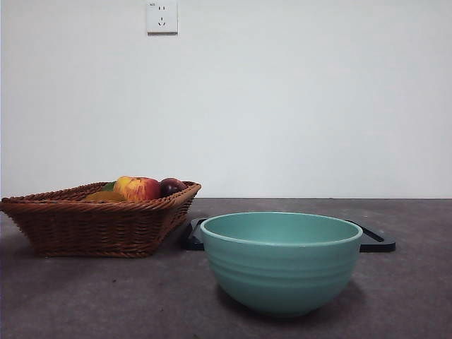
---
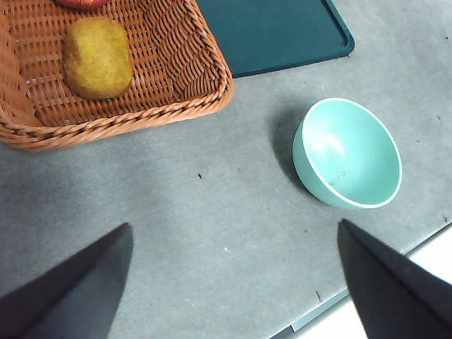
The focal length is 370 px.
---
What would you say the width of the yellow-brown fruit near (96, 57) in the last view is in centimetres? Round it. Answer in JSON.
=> {"answer_cm": 5}
